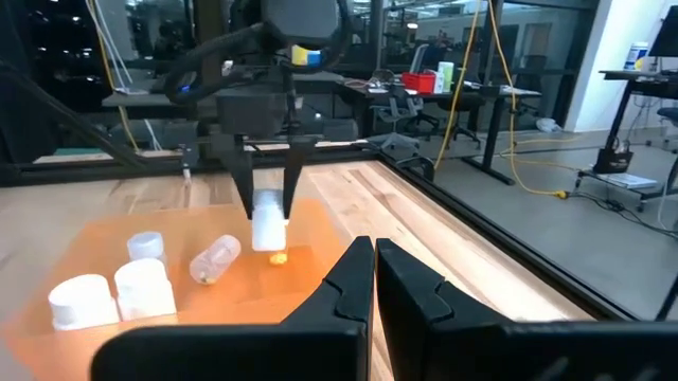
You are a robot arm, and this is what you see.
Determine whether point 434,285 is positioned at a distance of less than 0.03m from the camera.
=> no
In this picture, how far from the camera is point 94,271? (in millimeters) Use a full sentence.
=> From the lens, point 94,271 is about 346mm away.
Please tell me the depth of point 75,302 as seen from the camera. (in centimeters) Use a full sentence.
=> The camera is separated from point 75,302 by 25.1cm.
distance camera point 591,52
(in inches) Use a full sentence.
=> In camera coordinates, point 591,52 has a depth of 168.1in.
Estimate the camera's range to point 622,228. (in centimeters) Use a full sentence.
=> The camera sees point 622,228 at a depth of 240.1cm.
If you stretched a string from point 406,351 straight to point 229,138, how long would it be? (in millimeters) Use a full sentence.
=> The Euclidean distance from point 406,351 to point 229,138 measures 290mm.
